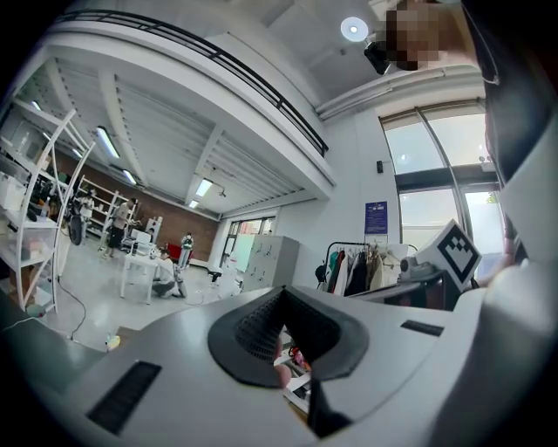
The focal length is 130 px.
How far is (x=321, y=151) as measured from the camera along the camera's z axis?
8.422ft

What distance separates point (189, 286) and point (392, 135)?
6.015 meters

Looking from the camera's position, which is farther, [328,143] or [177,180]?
[177,180]

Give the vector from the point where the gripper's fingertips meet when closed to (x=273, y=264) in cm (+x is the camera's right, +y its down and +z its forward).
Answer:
(-13.2, 65.0, 190.3)

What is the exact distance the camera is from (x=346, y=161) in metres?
2.213

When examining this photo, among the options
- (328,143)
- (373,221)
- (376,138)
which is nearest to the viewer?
(373,221)

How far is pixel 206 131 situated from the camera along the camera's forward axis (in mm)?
1613

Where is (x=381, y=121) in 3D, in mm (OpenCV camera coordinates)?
(2200, -2167, 2073)

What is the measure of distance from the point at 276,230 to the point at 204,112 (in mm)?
2494

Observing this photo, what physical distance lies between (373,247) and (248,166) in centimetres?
231.1

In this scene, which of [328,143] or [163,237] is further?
[163,237]

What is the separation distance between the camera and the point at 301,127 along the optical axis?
7.013ft

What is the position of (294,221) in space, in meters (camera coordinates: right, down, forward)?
(0.268, 0.020, 2.701)

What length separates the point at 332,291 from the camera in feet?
3.952

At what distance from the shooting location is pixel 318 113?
2807mm

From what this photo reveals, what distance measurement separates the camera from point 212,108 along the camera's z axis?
3.272ft

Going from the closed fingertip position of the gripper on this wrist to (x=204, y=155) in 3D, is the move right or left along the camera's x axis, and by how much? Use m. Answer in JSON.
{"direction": "left", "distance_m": 1.256}

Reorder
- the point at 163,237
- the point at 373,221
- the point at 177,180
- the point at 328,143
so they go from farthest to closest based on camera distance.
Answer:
the point at 163,237, the point at 177,180, the point at 328,143, the point at 373,221

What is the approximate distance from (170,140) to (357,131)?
11.975ft

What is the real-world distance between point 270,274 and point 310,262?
0.682 m

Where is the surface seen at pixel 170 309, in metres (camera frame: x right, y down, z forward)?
(-1.988, 1.603, 1.682)

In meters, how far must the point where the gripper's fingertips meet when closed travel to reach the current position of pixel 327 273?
1.660

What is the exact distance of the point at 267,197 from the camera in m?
3.442

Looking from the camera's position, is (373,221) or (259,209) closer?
(373,221)

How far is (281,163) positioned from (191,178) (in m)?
2.876

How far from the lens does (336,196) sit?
7.051 ft

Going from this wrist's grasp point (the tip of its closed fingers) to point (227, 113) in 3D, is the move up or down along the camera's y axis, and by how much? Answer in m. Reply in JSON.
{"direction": "up", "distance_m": 1.119}
